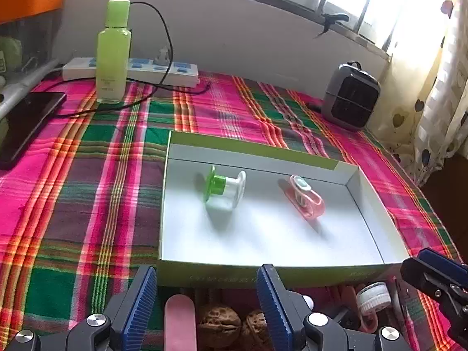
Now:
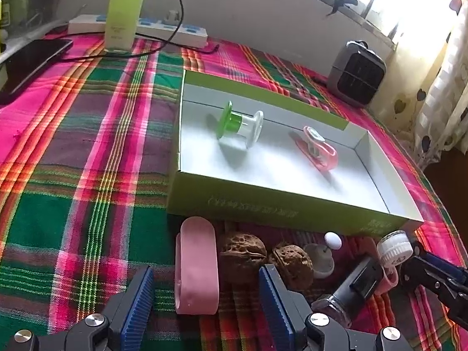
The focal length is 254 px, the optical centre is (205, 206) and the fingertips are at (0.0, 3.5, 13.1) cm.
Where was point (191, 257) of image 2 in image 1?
[174, 331]
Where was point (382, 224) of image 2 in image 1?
[364, 273]
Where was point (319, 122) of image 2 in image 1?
[309, 166]
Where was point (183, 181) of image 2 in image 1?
[166, 266]
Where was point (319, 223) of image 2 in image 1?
[298, 283]
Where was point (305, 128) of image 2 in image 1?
[292, 178]
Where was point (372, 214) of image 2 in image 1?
[351, 269]
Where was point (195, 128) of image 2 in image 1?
[183, 191]
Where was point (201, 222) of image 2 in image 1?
[182, 300]
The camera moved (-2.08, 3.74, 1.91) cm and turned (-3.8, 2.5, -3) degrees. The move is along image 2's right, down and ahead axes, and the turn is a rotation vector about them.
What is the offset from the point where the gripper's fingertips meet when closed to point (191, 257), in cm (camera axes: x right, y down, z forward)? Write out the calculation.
Match in image 1: (174, 331)
Lens distortion: too large to triangulate
Depth by eye ≈ 11.7 cm
Right of the camera = (x - centre x) * depth / focal length = (191 - 205) * 11.7 / 254 = -0.6 cm
Down from the camera = (y - centre y) * depth / focal length = (257 - 206) * 11.7 / 254 = 2.3 cm
Offset = (right, down, depth) - fingertips = (-0.6, 2.3, 11.7) - (0.0, 3.5, 13.1) = (-0.6, -1.2, -1.4) cm
Would the fingertips close on that exact spot? maybe
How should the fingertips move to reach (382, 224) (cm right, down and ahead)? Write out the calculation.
Match in image 1: (364, 273)
Lens distortion: too large to triangulate
Depth by eye ≈ 17.5 cm
Right of the camera ≈ 14.8 cm
Down from the camera ≈ 1.6 cm
Offset = (right, down, depth) - fingertips = (14.8, 1.6, 17.5) - (0.0, 3.5, 13.1) = (14.8, -1.9, 4.4) cm
Would the fingertips close on that exact spot? no
